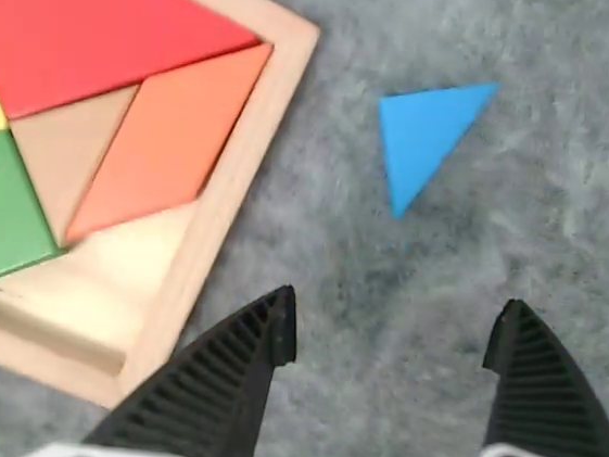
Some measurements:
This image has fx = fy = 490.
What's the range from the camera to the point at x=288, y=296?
11.9 cm.
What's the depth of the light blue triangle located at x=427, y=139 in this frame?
14.2 cm.
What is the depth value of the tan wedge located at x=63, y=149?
13.4 cm.
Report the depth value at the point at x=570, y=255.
15.3 cm.
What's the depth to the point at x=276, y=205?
14.8 cm.
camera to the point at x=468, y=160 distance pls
14.9 cm.
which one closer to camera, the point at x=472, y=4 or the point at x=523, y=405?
The point at x=523, y=405.
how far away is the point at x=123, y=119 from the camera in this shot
13.3 cm.
